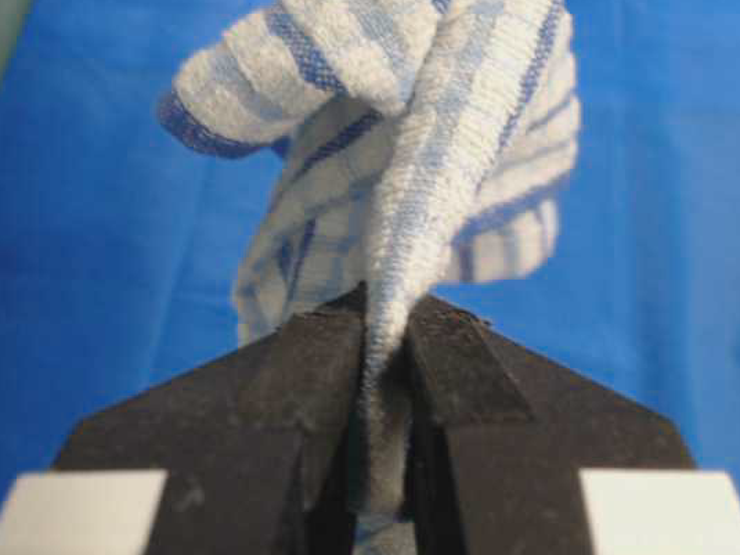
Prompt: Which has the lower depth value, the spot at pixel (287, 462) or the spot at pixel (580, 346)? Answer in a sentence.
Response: Of the spot at pixel (580, 346) and the spot at pixel (287, 462), the one nearer the lens is the spot at pixel (287, 462).

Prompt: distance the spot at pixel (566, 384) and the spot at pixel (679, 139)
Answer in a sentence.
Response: The segment joining the spot at pixel (566, 384) and the spot at pixel (679, 139) has a length of 53.6cm.

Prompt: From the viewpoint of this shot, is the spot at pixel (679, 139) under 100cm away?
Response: Yes

